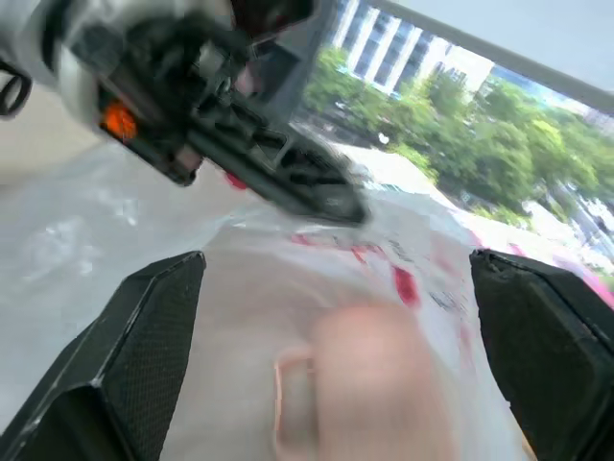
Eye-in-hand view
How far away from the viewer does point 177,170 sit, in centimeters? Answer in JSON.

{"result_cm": 16.0}

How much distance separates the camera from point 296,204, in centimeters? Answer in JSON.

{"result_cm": 14.2}

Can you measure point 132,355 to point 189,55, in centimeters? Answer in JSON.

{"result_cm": 11.6}

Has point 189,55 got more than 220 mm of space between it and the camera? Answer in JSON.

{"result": false}

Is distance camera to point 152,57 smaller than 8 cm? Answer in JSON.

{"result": false}

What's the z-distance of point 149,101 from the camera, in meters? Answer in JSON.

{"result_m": 0.132}

